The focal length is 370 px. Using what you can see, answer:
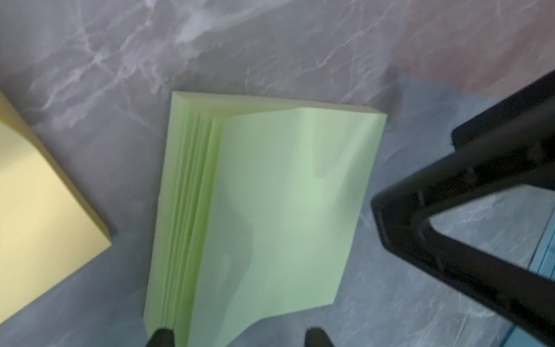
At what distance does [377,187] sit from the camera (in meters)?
0.164

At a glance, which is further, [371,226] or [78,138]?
[371,226]

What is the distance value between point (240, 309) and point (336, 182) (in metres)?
0.051

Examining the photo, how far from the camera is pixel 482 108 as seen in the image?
178mm

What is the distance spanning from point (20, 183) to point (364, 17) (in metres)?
0.113

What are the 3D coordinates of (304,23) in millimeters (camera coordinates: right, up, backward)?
(8, 45, -117)

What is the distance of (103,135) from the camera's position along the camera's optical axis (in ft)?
0.324

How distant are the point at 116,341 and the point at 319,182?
0.280 ft

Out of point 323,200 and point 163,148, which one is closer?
point 163,148

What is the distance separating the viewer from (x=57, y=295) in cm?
11.1

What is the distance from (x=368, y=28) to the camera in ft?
0.426

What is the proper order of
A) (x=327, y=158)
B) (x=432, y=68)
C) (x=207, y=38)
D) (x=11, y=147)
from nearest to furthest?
1. (x=11, y=147)
2. (x=207, y=38)
3. (x=327, y=158)
4. (x=432, y=68)

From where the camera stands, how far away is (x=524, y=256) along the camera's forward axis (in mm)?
261

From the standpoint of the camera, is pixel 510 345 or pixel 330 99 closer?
pixel 330 99

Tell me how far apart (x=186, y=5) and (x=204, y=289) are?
0.074 m

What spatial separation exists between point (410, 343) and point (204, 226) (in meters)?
0.176

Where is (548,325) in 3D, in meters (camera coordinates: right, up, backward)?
(0.053, -0.027, -0.083)

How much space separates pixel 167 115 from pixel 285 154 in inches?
1.42

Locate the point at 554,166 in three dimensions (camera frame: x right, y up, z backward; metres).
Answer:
(0.047, 0.002, -0.070)

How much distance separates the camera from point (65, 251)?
3.86 inches

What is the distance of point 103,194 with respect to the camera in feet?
0.346

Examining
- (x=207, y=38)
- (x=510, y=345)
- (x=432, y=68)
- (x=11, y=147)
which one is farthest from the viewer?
(x=510, y=345)

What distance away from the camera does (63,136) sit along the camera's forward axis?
0.094m
